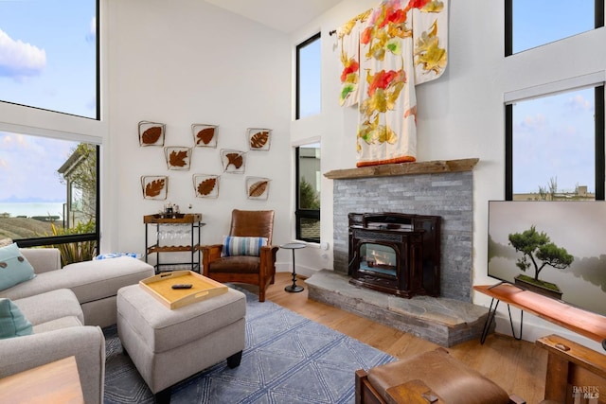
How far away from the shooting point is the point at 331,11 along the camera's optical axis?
3.88 m

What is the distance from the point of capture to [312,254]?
4098mm

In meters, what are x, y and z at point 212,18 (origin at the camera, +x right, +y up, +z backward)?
(-1.35, 2.73, -4.08)

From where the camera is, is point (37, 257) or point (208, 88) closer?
point (37, 257)

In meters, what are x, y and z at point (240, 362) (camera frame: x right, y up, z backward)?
(-0.45, -1.14, -1.95)

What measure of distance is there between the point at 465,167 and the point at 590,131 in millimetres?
859

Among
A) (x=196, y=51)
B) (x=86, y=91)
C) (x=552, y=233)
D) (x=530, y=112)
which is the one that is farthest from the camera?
(x=196, y=51)

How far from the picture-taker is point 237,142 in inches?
167

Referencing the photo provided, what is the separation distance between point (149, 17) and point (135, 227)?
284 centimetres

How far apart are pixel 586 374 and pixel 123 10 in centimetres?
538

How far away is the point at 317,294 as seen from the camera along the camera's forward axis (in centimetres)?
314

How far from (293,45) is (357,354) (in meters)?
4.50

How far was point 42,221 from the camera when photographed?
310cm

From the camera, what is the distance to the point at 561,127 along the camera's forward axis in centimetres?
224

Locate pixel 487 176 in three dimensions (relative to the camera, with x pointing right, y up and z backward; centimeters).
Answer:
(167, 23, -249)

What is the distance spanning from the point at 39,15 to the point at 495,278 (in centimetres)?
530

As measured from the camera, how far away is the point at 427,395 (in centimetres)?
99

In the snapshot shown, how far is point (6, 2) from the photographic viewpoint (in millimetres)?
2830

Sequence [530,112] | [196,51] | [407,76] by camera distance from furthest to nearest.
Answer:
1. [196,51]
2. [407,76]
3. [530,112]

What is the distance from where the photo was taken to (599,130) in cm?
205

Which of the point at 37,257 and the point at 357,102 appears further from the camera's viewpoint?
the point at 357,102

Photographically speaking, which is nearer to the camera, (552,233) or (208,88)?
(552,233)

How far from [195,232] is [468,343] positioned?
346 centimetres
